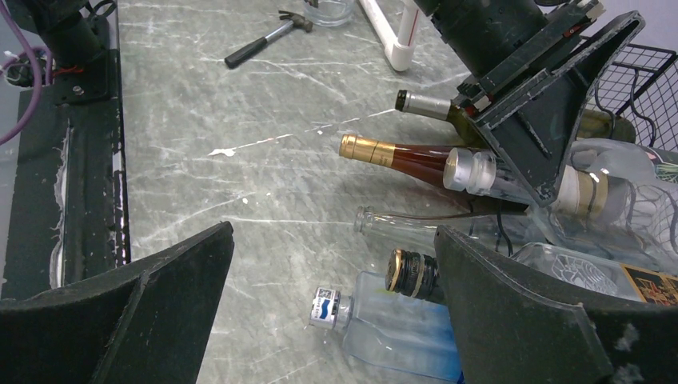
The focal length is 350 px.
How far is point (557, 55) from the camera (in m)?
0.203
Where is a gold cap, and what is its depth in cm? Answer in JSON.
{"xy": [368, 150], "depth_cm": 40.0}
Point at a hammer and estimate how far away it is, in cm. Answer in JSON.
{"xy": [251, 50], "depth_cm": 56.0}
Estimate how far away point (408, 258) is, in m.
0.223
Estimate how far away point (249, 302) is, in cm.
36.2
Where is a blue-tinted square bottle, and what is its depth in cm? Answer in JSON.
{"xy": [392, 328], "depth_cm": 27.6}
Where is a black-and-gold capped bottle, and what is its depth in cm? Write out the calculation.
Pixel: (412, 273)
Endpoints: (411, 297), (420, 254)
Size in pixels = √((420 - 411)² + (297 - 254)²) = 44 px
Real size ≈ 2.8 cm
Depth = focal length · real size / size in pixels = 350 · 2.8 / 44 = 22.3 cm
